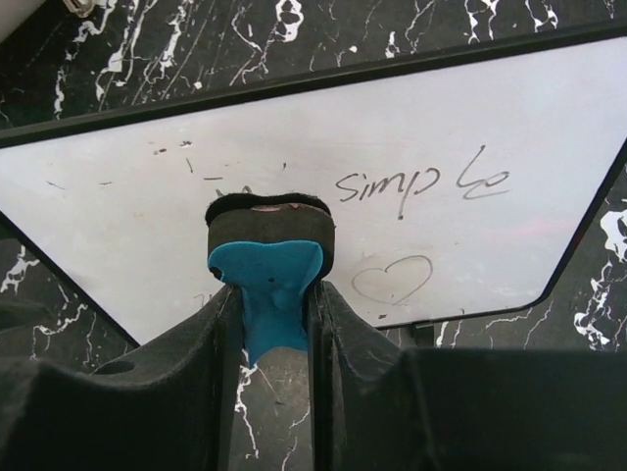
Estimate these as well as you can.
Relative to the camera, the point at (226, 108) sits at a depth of 15.5 cm.
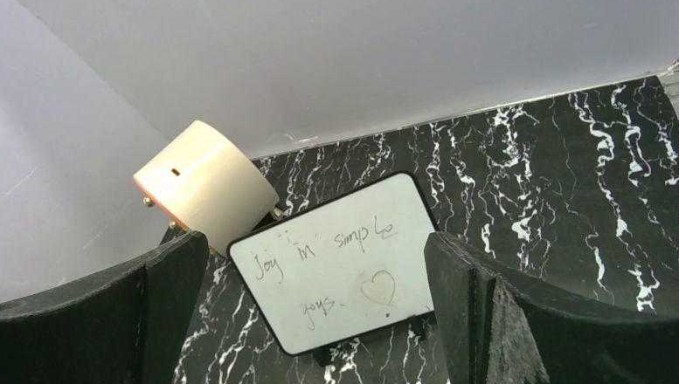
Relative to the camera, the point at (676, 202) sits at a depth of 50.8 cm.
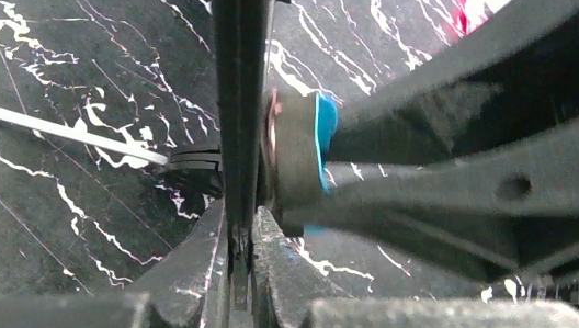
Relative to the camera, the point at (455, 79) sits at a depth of 14.8 cm.
